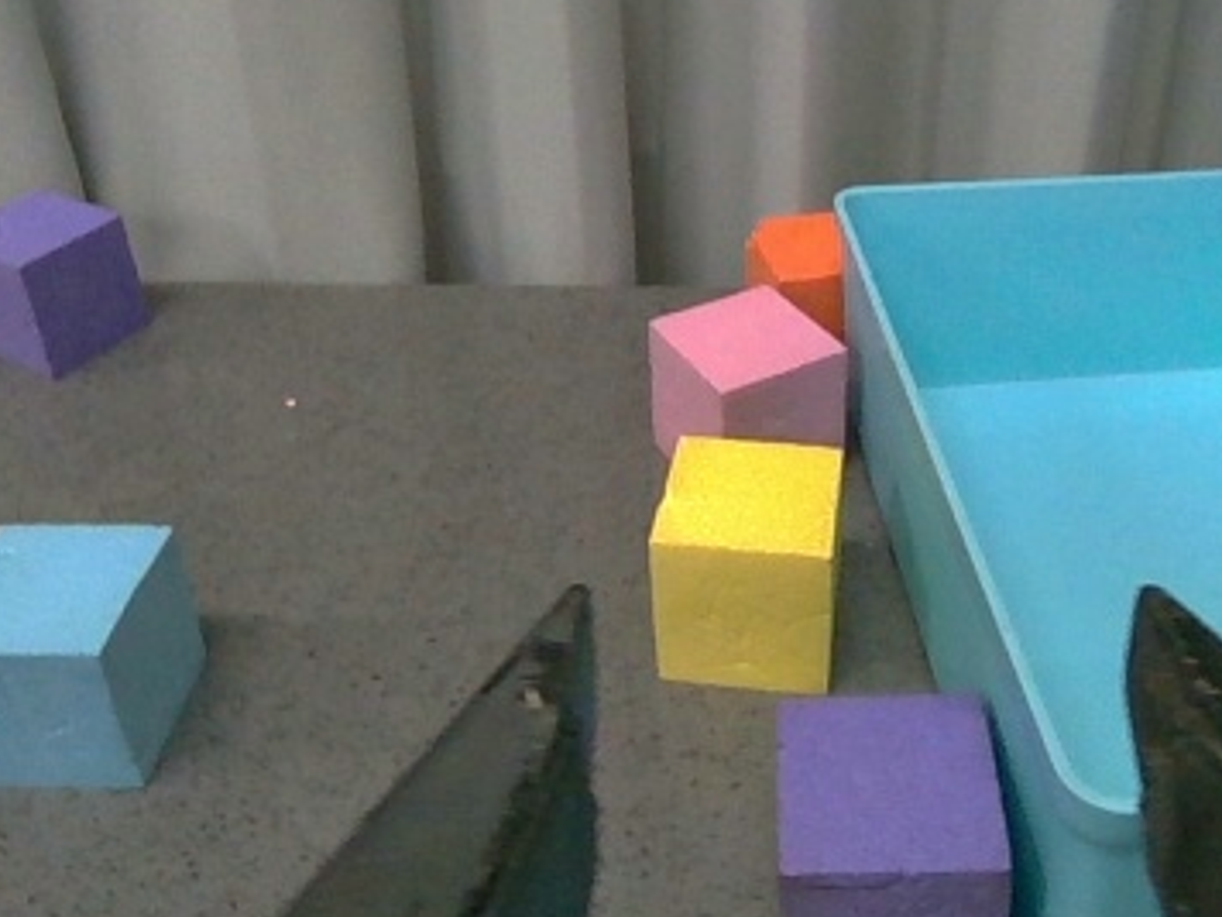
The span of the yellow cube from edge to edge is 0.060 m.
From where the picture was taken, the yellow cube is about 0.439 m away.
